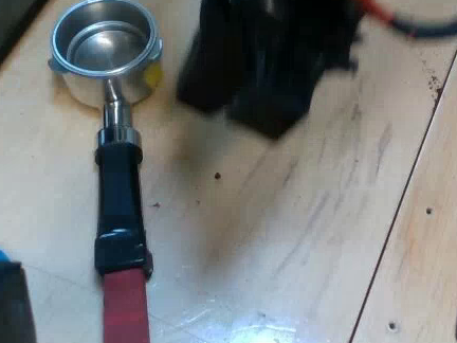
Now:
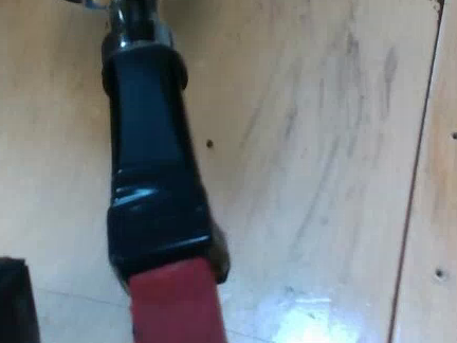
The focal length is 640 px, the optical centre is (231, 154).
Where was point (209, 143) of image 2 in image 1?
[217, 175]
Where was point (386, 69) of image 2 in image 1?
[381, 141]
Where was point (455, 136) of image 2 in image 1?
[429, 211]
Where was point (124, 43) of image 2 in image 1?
moved
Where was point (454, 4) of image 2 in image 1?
[450, 97]
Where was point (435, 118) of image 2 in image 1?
[415, 191]
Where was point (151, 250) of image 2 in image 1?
moved
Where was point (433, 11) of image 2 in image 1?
[430, 98]
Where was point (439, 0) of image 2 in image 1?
[438, 90]
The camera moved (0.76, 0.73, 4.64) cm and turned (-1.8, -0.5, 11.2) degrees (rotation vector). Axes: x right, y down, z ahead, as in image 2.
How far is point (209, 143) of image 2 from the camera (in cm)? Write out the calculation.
Same point in image 1: (217, 175)
Lens distortion: small
Corrected for the turn = (217, 175) rotated by (1.8, 0.5, -11.2) degrees = (225, 157)
Disparity in x = 225 - 209 = 16 px
Pixels from centre = 225 - 231 = -6 px
Depth = (focal length × move right - pixels from centre × move ahead) / disparity = (640 × 0.76 - (-6) × 4.64) / 16 = (486.4 - (-27.84)) / 16 = 514.24 / 16 = 32.1 cm
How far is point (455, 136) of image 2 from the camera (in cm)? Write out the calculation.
Same point in image 1: (429, 211)
Lens distortion: small
Corrected for the turn = (429, 211) rotated by (1.8, 0.5, -11.2) degrees = (440, 151)
Disparity in x = 440 - 455 = -15 px
Pixels from centre = 440 - 231 = 209 px
Depth = (focal length × move right - pixels from centre × move ahead) / disparity = (640 × 0.76 - 209 × 4.64) / (-15) = (486.4 - 969.76) / (-15) = -483.36 / (-15) = 32.2 cm
